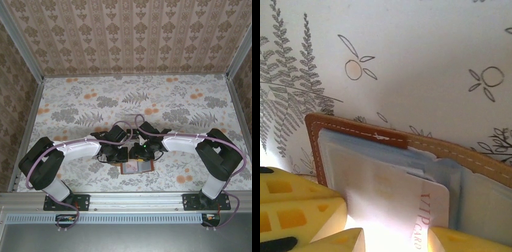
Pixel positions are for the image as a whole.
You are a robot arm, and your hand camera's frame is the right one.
<question>What is the projected distance from the fingertips to the credit cards located at (394, 196) along the approach direction? Round it.</question>
<answer>~0.01 m.</answer>
<question>Does the extended centerline of the gripper come within 0.03 m of the credit cards located at (394, 196)? (yes/no)</question>
<answer>Yes.</answer>
